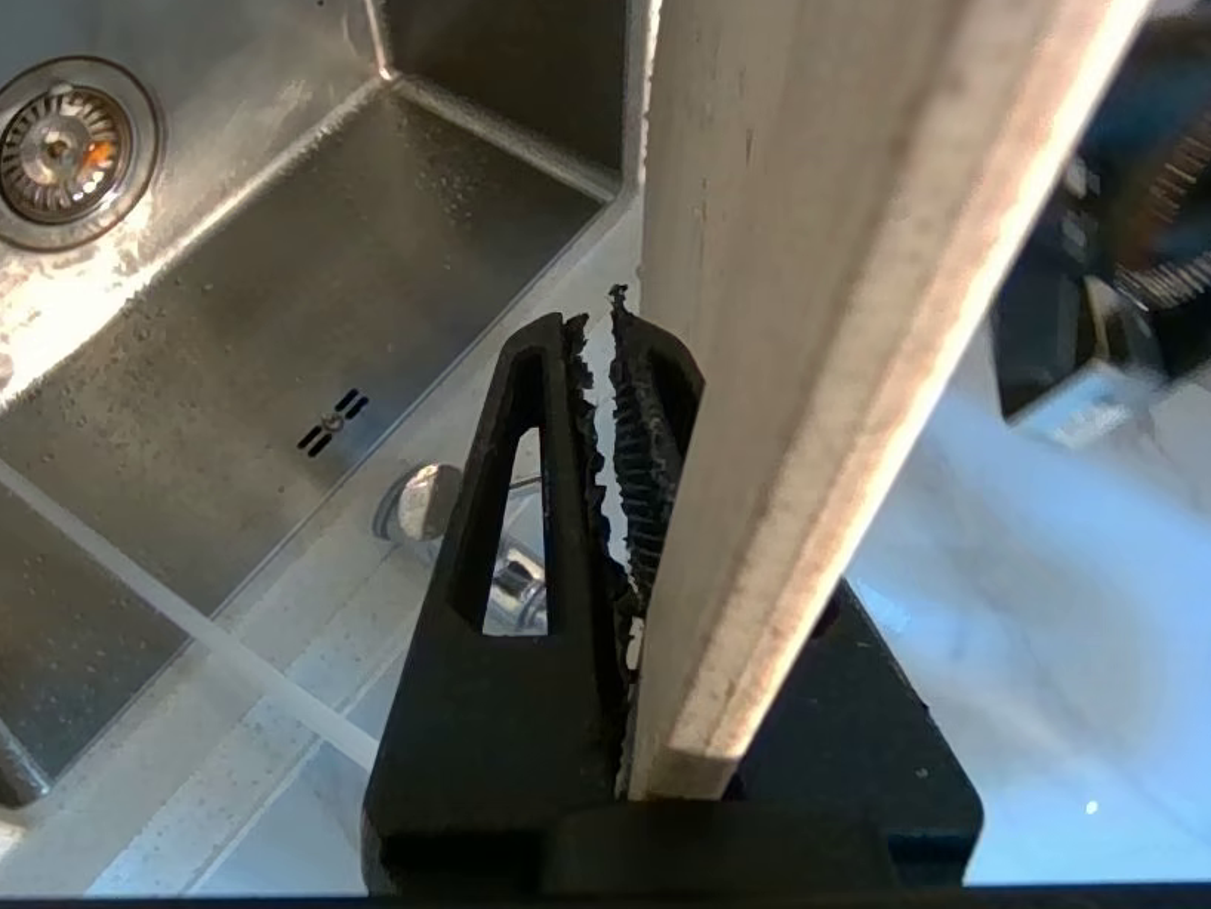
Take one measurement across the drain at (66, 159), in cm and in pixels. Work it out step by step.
Actual span: about 10.5 cm
Opposite edges: (5, 86), (118, 221)
Apparent span = sqrt((118 - 5)^2 + (221 - 86)^2) = 176 px
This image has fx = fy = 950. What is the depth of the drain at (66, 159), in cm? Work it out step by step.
Depth = focal length * actual span / apparent span = 950 * 10.5 / 176 = 56.7 cm
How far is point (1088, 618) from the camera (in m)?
0.586
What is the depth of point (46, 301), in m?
0.568
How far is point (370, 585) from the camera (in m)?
0.594
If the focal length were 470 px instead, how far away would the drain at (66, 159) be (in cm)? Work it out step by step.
Depth = focal length * actual span / apparent span = 470 * 10.5 / 176 = 28.0 cm
